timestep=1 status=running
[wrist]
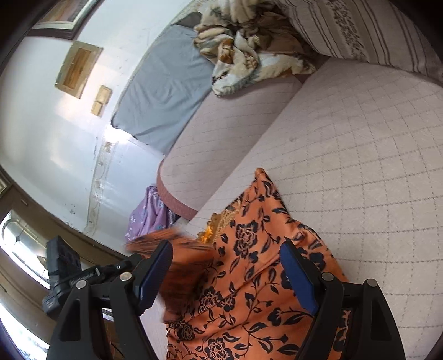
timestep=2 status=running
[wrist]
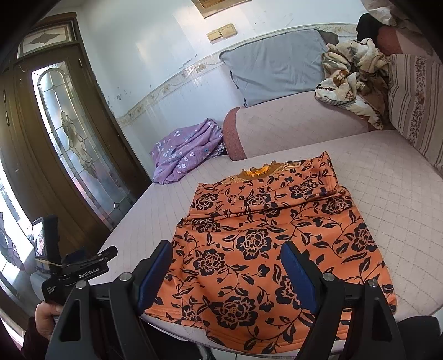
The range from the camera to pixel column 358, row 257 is 0.210 m.
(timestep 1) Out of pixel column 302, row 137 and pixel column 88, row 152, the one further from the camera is pixel column 88, row 152.
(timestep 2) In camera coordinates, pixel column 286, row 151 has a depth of 0.689 m.
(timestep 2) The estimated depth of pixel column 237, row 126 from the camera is 0.774 m.
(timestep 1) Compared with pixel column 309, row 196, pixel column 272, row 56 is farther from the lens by 0.134 m.
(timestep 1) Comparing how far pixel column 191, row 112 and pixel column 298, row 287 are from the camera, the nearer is pixel column 298, row 287.
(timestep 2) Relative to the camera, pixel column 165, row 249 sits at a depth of 0.100 m.
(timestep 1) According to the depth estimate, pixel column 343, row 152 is 0.224 m from the camera.
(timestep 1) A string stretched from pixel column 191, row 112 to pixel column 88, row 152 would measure 0.730 m.
